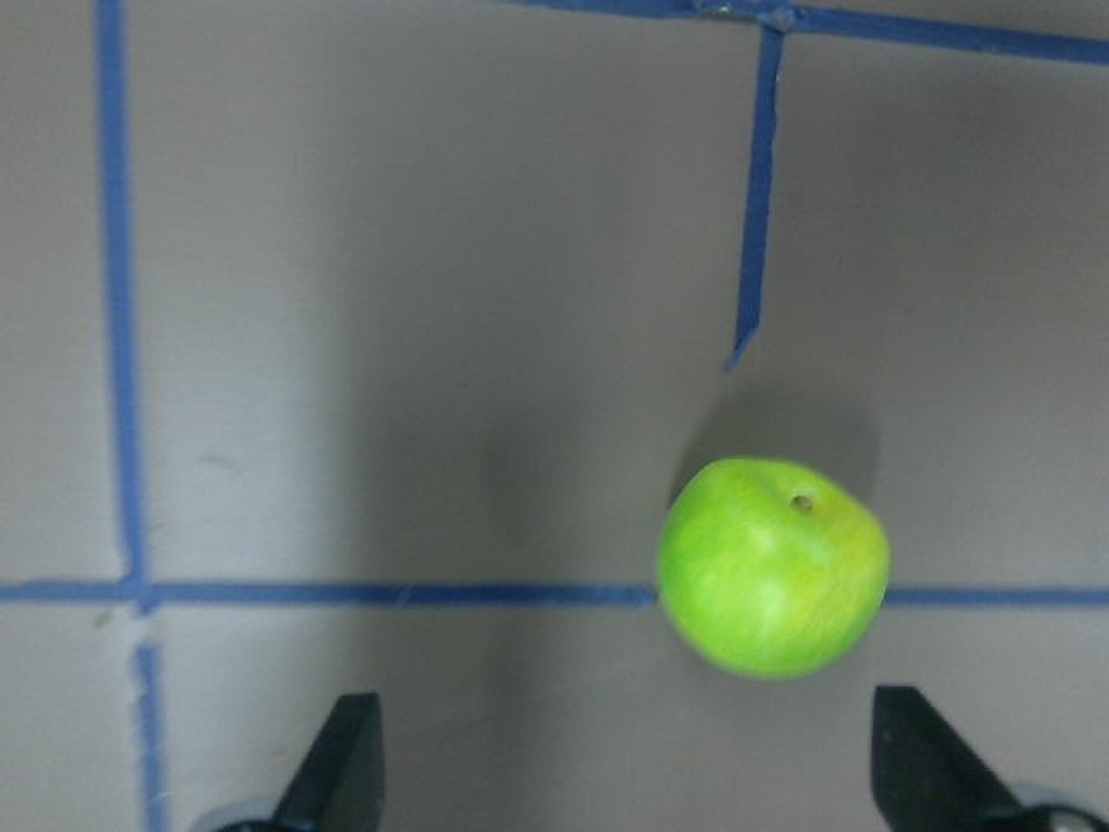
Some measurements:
Operator: For a two-finger grasp, how wide is the apple?
[1] 16.2 cm
[2] 11.4 cm
[3] 23.0 cm
[4] 8.1 cm
Robot: [4]
